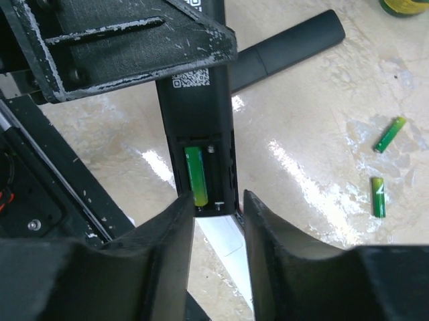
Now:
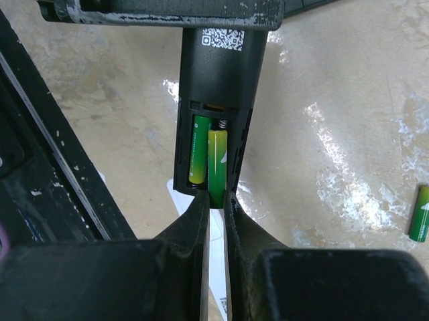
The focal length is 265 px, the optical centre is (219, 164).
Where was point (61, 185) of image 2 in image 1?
[95, 235]
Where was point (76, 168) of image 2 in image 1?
[104, 219]
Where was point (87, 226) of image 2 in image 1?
hidden
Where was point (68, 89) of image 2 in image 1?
[96, 154]
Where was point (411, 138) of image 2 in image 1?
[357, 147]
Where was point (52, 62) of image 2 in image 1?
[80, 135]
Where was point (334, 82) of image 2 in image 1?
[298, 119]
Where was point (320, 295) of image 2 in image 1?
on the gripper
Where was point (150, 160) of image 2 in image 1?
[172, 199]
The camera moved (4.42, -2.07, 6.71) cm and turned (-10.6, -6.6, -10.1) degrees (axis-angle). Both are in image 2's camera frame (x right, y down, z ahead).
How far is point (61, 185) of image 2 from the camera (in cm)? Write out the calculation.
In image 1: (95, 235)
Lens distortion: small
Corrected for the turn = (95, 235) rotated by (10.6, 6.6, 10.1) degrees = (127, 164)
Disparity in x = 127 − 61 = 66 px
Pixels from centre = 127 − 219 = -92 px
Depth = (focal length × move right − pixels from centre × move ahead) / disparity = (265 × 4.42 − (-92) × 6.71) / 66 = (1171.3 − (-617.32)) / 66 = 1788.62 / 66 = 27.1 cm
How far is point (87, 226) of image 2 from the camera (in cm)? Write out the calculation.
In image 1: hidden, so can't triangulate
Depth by eye ≈ 26.8 cm
